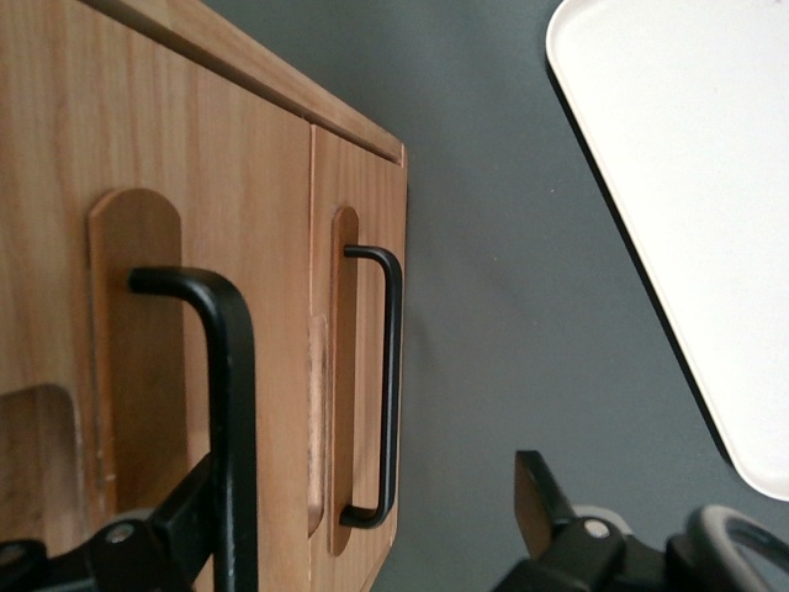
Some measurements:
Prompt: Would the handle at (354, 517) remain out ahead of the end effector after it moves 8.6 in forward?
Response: no

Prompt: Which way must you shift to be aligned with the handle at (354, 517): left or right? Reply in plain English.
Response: Measured against the claw, the handle at (354, 517) lies left.

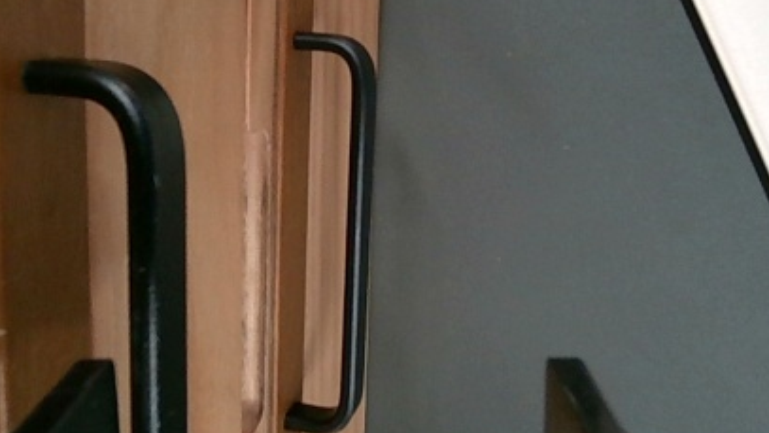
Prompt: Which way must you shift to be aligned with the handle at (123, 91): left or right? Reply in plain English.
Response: Measured against the claw, the handle at (123, 91) lies left.

